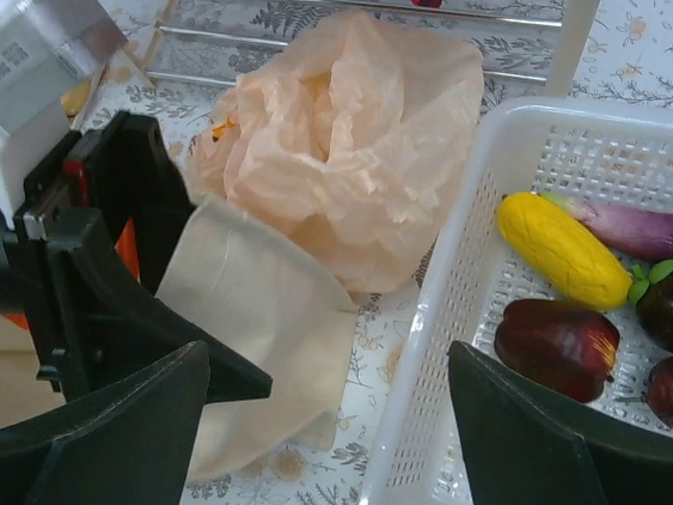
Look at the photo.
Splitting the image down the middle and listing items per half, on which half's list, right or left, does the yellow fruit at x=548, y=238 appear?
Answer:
right
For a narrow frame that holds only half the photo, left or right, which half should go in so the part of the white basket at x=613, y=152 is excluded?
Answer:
left
